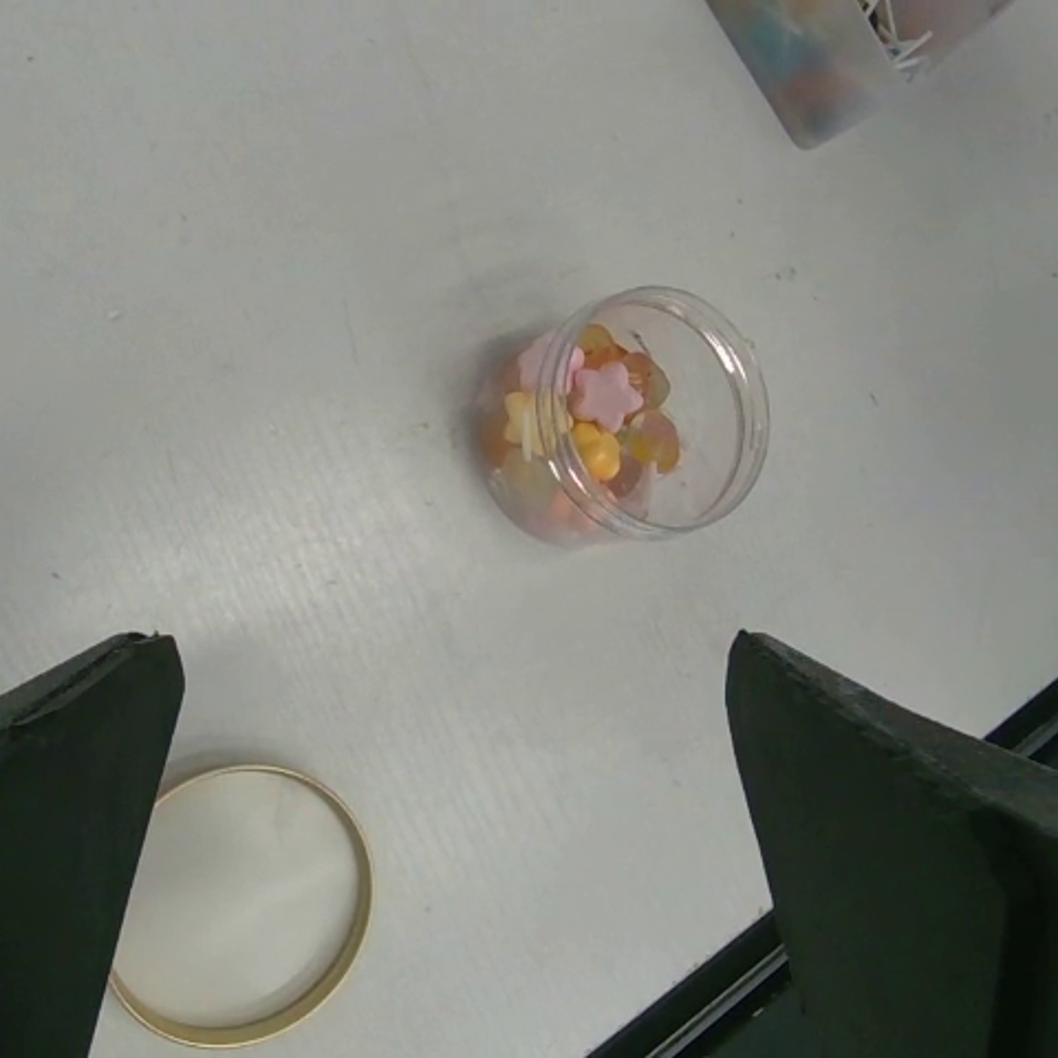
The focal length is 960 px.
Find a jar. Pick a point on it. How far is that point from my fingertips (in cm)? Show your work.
Where the fingertips would meet: at (447, 658), depth ≈ 14.9 cm
Jar: at (620, 408), depth ≈ 32.1 cm
Forward = object depth − fingertip depth = 32.1 − 14.9 = 17.2 cm
Right of the fingertips ≈ 5.6 cm
Down from the fingertips ≈ -6.2 cm
Straight-line distance = √(forward² + right² + down²) = √(17.2² + 5.6² + (-6.2)²) = 19.1 cm
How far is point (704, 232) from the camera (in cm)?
39.2
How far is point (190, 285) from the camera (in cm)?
30.5
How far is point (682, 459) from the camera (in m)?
0.322
